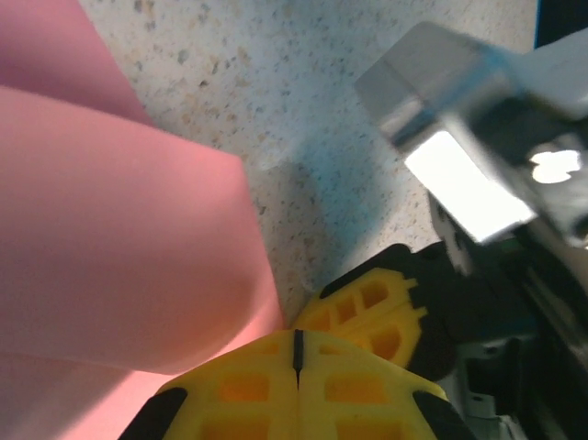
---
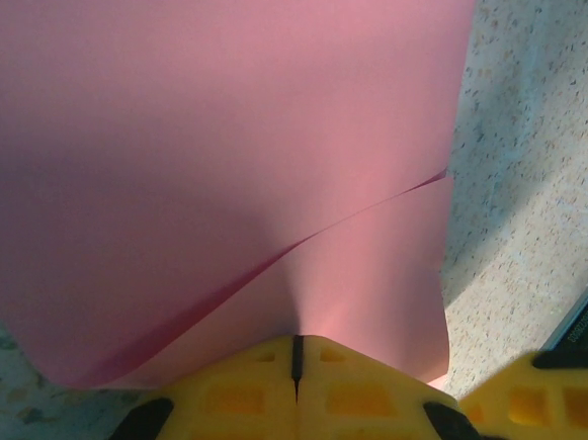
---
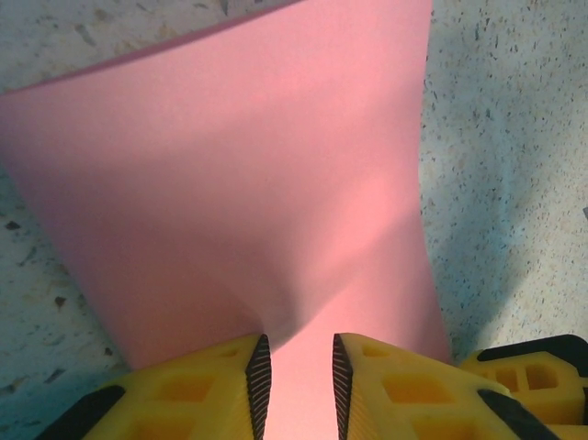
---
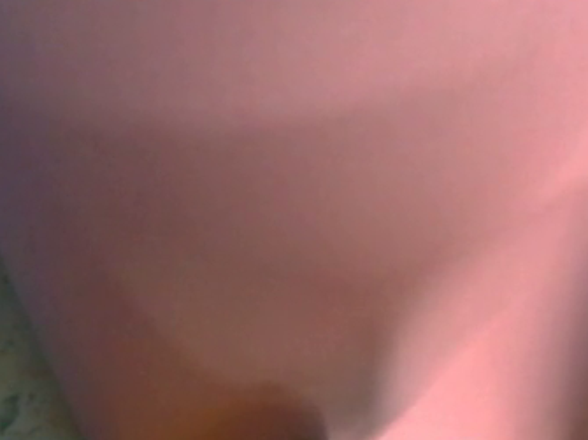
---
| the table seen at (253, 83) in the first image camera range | 0.104 m |
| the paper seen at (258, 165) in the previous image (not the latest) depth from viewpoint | 0.084 m |
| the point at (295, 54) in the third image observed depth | 0.086 m |
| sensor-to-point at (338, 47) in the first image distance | 0.132 m |
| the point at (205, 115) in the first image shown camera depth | 0.094 m |
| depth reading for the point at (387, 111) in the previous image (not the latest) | 0.110 m |
